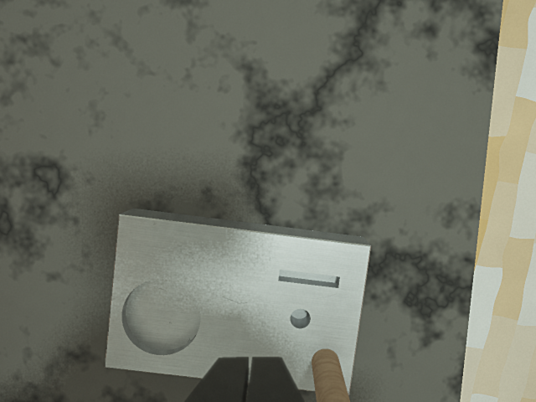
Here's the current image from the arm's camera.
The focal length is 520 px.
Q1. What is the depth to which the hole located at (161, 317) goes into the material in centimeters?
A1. 0.5 centimeters

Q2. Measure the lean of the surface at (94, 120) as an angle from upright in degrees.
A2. 90°

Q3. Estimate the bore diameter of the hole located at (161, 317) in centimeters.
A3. 3.2 centimeters

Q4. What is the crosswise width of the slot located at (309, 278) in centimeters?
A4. 0.5 centimeters

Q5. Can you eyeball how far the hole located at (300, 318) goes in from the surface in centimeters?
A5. 1.2 centimeters

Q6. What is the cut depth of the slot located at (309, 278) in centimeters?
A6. 0.8 centimeters

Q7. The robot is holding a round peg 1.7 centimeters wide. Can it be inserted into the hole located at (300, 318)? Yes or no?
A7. no

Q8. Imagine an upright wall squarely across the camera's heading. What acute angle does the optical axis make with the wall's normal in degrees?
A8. 84°

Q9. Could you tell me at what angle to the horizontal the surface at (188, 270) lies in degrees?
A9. 0°

